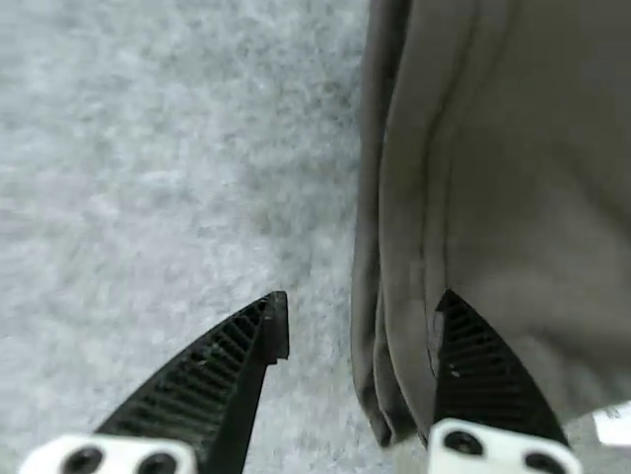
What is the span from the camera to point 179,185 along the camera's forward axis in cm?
11.3

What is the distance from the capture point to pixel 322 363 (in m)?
0.153

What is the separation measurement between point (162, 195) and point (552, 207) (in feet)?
0.344

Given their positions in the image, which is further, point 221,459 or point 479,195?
point 479,195

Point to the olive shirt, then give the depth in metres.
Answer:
(494, 179), 0.119 metres

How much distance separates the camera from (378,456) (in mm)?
187

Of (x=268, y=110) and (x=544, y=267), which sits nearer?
(x=268, y=110)

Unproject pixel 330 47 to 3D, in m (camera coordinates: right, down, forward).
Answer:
(0.006, -0.041, 0.100)

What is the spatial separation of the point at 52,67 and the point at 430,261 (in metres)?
0.104

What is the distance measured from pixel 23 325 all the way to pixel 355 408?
0.114m

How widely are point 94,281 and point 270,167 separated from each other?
0.197 feet

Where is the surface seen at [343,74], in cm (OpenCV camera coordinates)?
(0.9, -3.6, 10.3)

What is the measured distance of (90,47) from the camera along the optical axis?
0.314ft

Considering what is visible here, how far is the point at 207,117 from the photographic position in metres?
0.105

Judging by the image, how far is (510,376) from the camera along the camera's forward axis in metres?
0.087

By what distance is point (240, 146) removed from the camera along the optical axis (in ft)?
0.360

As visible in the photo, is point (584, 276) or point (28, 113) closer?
point (28, 113)

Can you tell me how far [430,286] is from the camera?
5.11 inches
